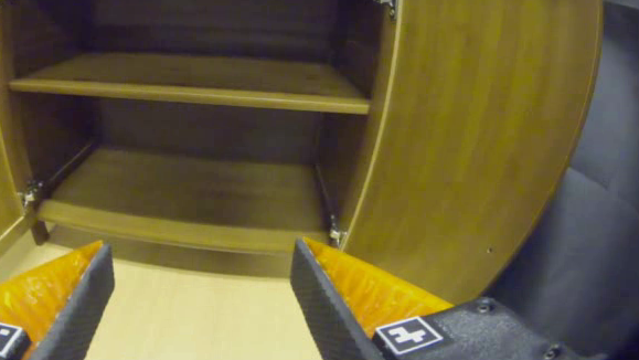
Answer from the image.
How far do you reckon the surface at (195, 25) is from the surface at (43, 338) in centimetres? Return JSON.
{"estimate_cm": 71.0}
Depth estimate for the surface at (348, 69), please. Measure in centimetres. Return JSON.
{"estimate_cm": 57.5}
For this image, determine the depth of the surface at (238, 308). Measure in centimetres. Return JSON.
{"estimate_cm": 55.0}
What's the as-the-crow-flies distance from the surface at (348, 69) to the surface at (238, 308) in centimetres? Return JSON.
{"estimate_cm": 49.0}
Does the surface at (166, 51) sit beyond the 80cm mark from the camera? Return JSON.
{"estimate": false}
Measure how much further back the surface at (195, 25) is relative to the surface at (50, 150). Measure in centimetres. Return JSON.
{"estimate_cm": 9.6}
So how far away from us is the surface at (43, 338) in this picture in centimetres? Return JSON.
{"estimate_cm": 6.7}
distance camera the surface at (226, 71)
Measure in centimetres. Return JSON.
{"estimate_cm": 52.4}
